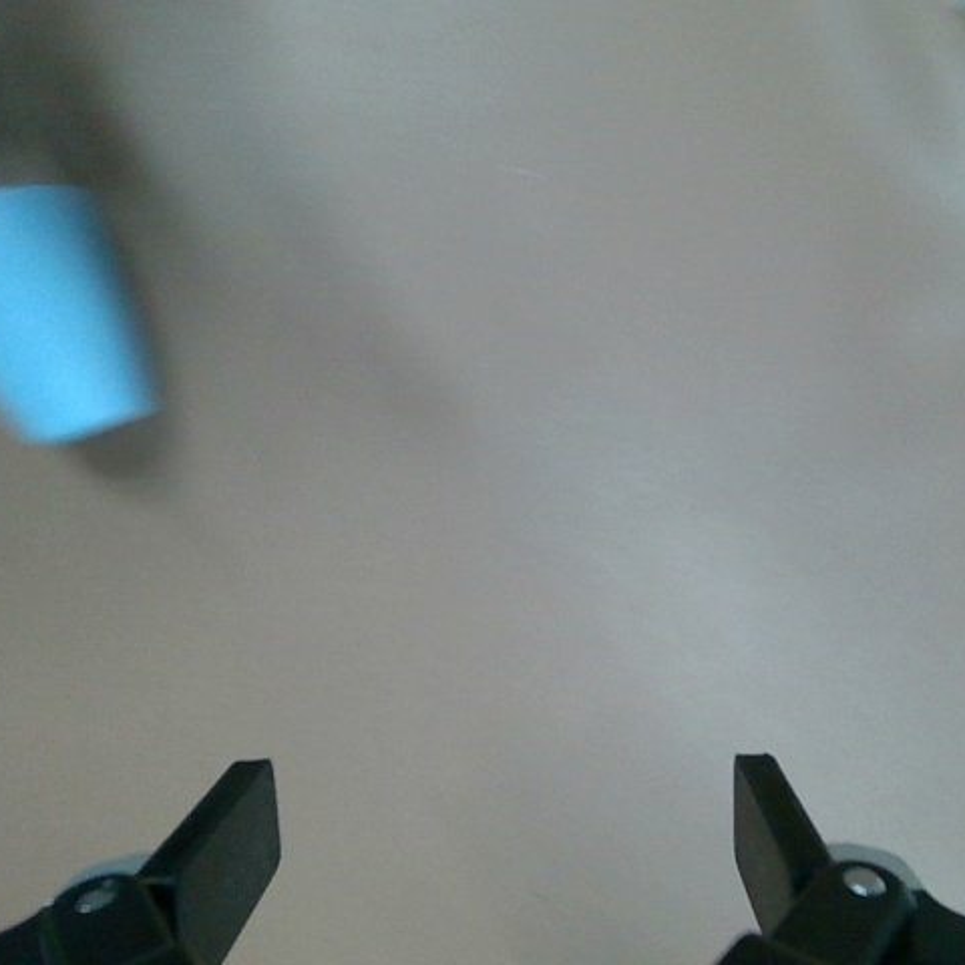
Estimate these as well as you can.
- Does the cup sit on the left-hand side of the gripper in this picture? True or false?
- True.
- How far does the hand need to go straight ahead to be even with the cup? Roughly is fine.
- 20cm.
- What's the tool-frame vertical offset between the gripper's line and the cup? Roughly is fine.
- 12cm up.
